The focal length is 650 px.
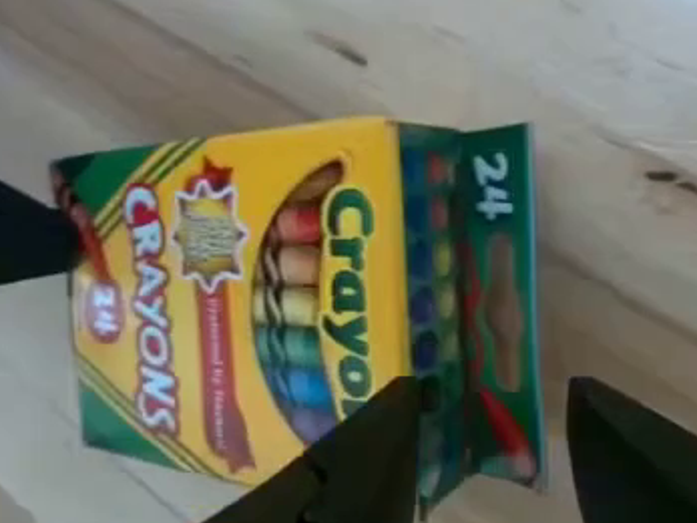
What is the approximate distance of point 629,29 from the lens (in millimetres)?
122

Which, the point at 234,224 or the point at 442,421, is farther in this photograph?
the point at 234,224

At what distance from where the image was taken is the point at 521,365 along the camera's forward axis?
13.0 cm

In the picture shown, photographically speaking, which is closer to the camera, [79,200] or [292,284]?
[292,284]

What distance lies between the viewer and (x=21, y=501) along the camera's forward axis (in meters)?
0.244

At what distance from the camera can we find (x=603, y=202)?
0.129 meters

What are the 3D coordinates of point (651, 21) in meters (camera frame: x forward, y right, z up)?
(0.120, 0.058, 0.046)

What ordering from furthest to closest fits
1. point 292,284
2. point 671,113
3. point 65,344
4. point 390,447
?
point 65,344 > point 292,284 > point 671,113 > point 390,447

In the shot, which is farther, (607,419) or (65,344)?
(65,344)

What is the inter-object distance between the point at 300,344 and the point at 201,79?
7.9 cm

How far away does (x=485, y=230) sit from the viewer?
0.135m

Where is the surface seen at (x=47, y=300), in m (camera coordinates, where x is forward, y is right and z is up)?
(0.221, -0.095, -0.013)

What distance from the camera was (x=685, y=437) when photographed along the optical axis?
74mm

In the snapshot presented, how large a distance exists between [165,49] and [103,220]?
48 millimetres

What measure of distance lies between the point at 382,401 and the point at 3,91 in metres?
0.181

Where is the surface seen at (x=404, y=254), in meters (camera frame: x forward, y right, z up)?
(0.129, 0.011, 0.001)

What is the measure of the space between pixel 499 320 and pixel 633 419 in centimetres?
5.3

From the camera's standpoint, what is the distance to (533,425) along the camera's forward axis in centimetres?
12.6

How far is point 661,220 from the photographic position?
0.123m

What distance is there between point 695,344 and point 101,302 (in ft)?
0.479

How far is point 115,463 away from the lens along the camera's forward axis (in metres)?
0.216

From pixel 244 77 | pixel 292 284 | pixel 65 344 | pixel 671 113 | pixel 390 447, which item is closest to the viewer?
pixel 390 447
